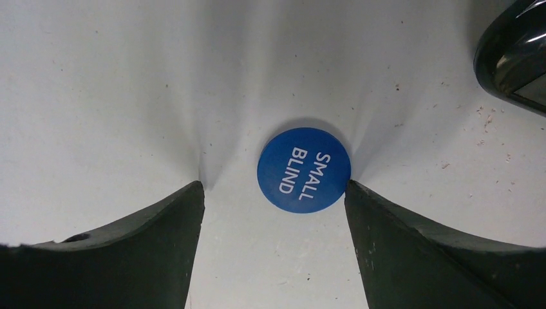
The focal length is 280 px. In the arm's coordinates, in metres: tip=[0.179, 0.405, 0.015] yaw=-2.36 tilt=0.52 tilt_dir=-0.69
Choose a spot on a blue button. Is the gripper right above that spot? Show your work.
Blue button: at (304, 164)
Where the gripper would land: (274, 187)
Gap right in the picture ≈ 0.015 m
Gap up in the picture ≈ 0.013 m
Picture right, in the arm's axes = (cos(yaw), sin(yaw)) = (cos(-2.36), sin(-2.36)) = (-0.710, -0.704)
Picture up, in the arm's axes = (-sin(yaw), cos(yaw)) = (0.704, -0.710)
Move = gap right × picture right + gap up × picture up = 0.015 × (-0.710, -0.704) + 0.013 × (0.704, -0.710) = (-0.001, -0.020) m
Goal = tip + move = (0.179, 0.405) + (-0.001, -0.020) = (0.178, 0.385) m
Distance to move = √((-0.001)² + (-0.020)²) = 0.02002 m
Lined up (within 0.02 m)? 0.02002 ≥ 0.02, so no
